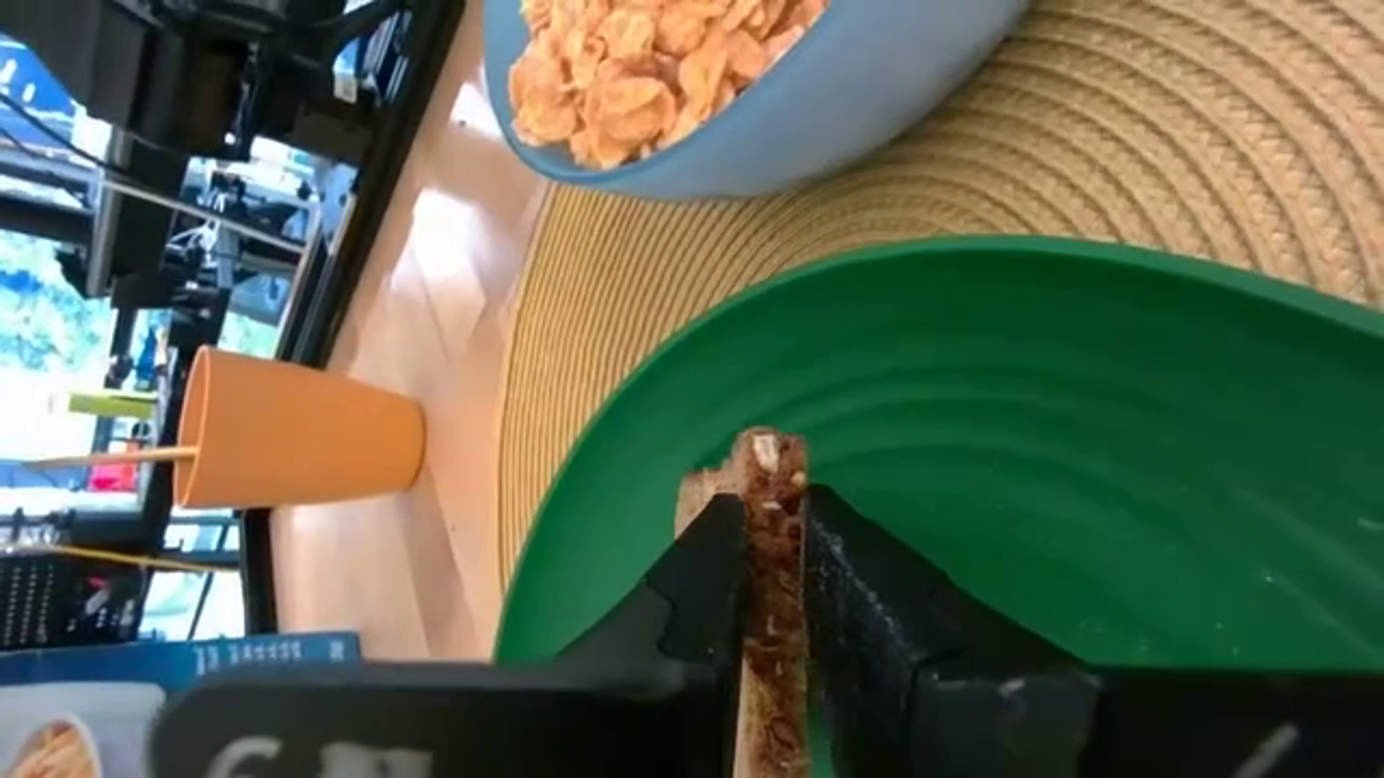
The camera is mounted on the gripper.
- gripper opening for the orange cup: 0.067m.
